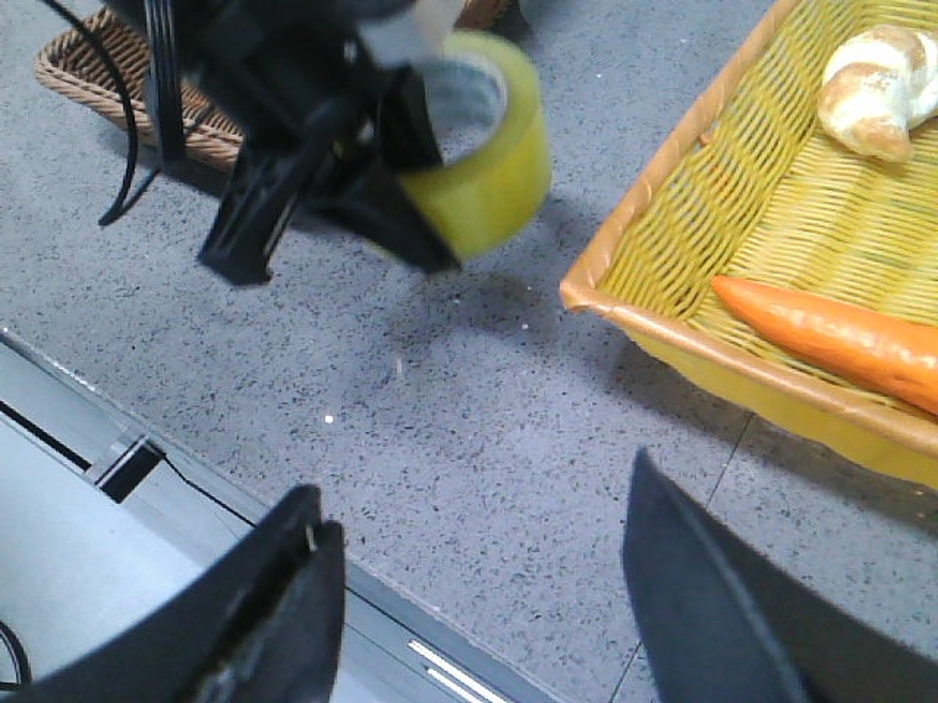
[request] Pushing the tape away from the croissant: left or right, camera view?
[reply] Left
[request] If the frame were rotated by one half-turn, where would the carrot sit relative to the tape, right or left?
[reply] Left
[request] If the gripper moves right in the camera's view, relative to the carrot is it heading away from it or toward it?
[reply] Toward it
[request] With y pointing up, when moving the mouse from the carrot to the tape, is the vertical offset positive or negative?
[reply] Positive
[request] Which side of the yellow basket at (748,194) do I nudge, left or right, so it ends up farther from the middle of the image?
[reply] Left
